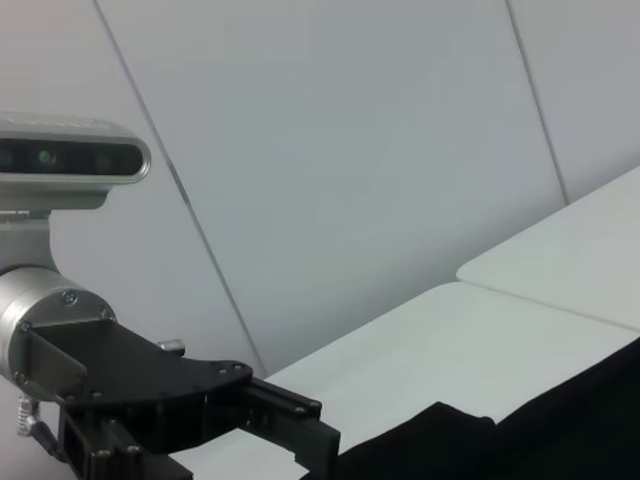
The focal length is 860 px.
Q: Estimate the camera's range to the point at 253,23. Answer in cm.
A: 83.2 cm.
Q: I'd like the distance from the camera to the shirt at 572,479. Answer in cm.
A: 51.3 cm.
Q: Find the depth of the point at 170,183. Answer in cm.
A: 84.0 cm.
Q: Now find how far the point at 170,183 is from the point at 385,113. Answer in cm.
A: 23.1 cm.
